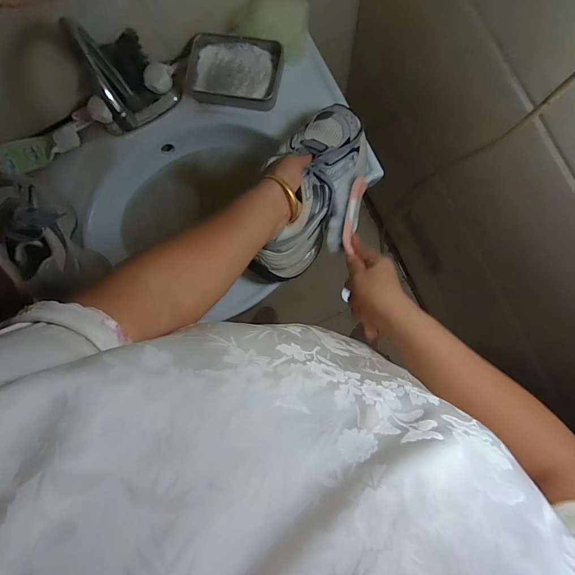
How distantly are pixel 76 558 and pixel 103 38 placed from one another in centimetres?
61.3

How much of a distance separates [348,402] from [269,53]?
0.563 meters

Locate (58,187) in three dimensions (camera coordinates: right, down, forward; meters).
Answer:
(-0.367, -0.161, 0.592)

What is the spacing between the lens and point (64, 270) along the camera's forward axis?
496 mm

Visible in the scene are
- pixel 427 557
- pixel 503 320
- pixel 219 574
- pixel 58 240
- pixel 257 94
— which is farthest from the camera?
pixel 503 320

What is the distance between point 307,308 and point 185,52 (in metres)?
0.870

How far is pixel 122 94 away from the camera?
1.780 ft

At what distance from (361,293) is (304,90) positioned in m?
0.363

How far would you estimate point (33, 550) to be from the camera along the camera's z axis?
0.116 meters

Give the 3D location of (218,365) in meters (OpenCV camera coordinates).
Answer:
(-0.038, 0.043, 0.202)

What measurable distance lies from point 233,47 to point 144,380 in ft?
1.931

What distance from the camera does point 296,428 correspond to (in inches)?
7.48

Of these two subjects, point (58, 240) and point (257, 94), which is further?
point (257, 94)

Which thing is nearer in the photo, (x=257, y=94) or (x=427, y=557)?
(x=427, y=557)

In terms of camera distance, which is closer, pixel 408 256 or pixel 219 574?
pixel 219 574

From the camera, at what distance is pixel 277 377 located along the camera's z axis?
0.697 feet

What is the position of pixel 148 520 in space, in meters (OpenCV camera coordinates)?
(-0.050, 0.084, 0.133)

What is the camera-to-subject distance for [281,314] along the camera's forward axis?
1.304 meters

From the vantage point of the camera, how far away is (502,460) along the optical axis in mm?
203

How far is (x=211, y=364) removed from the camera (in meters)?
0.202

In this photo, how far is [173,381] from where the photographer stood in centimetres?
18.3

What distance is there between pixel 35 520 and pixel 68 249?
0.475 metres

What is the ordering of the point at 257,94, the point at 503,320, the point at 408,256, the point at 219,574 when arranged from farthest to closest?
1. the point at 408,256
2. the point at 503,320
3. the point at 257,94
4. the point at 219,574
